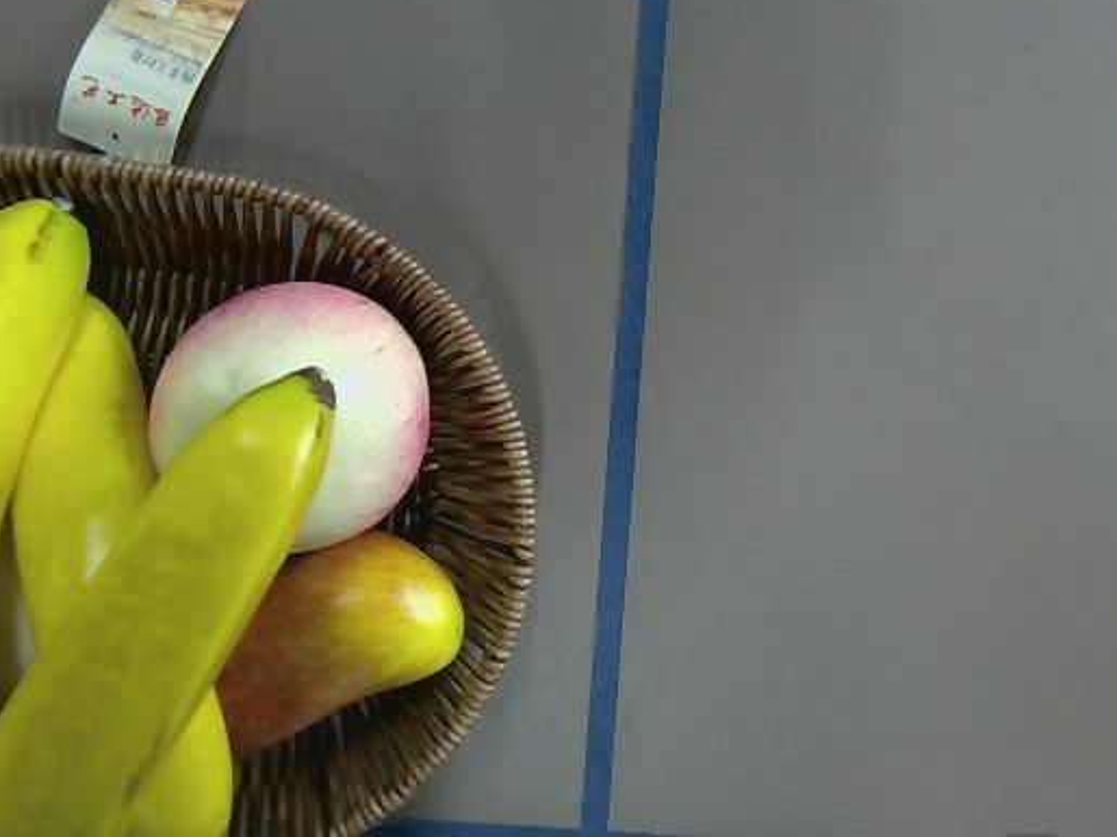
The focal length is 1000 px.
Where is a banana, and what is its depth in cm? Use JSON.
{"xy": [120, 675], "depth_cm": 23.4}
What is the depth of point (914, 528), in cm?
36.9
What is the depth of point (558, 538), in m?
0.367
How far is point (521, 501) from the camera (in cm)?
32.4
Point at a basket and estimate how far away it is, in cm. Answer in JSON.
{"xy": [183, 239], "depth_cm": 34.2}
